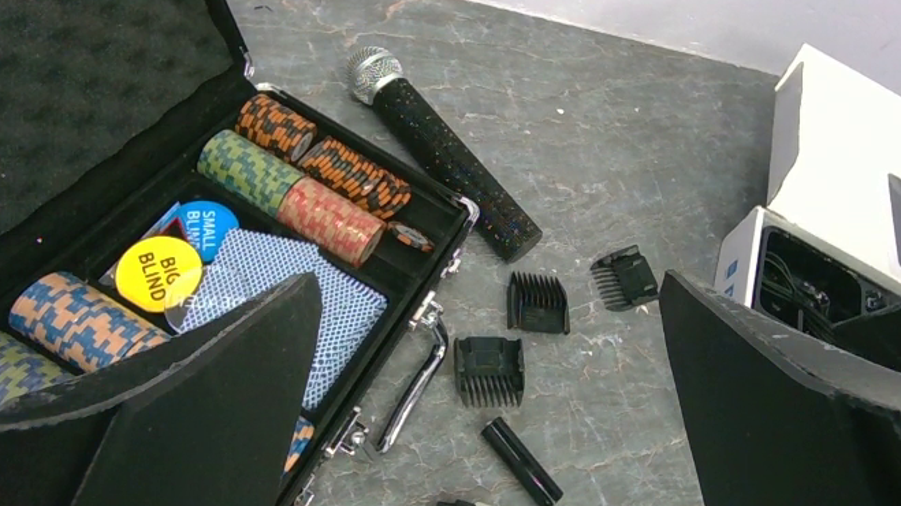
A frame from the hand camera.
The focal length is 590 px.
Filling the blank in 'the black tube at (538,484) is to the ___ of the black microphone at (380,89)', which word makes it false, left or right? Left.
Which object has less sideways clearance from the picture's right border, the black tube at (538,484) or the black microphone at (380,89)? The black tube.
Suppose the picture is rotated 270 degrees clockwise. Is the black case at (79,60) then in the bottom or top half? Bottom.
